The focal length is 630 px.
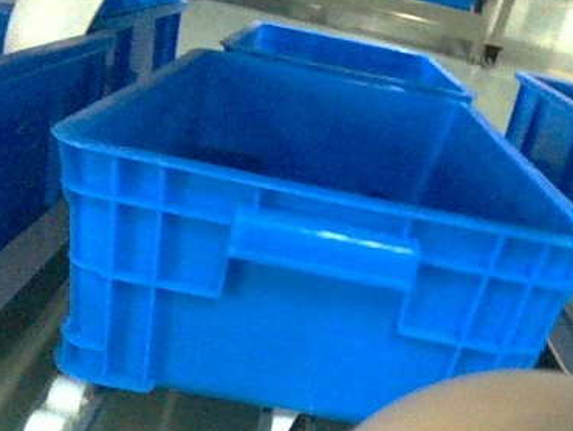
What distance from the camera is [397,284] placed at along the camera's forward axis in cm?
33.2

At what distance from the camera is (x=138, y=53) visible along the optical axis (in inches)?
33.80

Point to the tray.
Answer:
(316, 303)

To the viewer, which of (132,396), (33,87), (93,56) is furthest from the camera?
(93,56)

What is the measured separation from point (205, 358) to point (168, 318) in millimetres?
36

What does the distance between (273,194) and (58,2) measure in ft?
1.42

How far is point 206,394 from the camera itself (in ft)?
1.31

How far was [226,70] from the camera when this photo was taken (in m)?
0.73

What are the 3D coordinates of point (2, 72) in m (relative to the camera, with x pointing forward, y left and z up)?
(0.451, 0.198, 0.099)

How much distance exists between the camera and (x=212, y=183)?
0.34m

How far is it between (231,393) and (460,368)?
0.15 metres

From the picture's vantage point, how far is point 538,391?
0.261 feet

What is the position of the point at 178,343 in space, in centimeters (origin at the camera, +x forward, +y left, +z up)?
(38.3, 6.7, -8.0)

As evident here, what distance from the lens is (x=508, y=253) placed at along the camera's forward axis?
1.113 feet

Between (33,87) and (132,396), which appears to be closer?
(132,396)

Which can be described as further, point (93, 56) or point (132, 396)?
point (93, 56)

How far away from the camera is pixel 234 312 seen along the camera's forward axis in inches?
14.60

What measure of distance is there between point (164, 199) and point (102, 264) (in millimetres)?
60
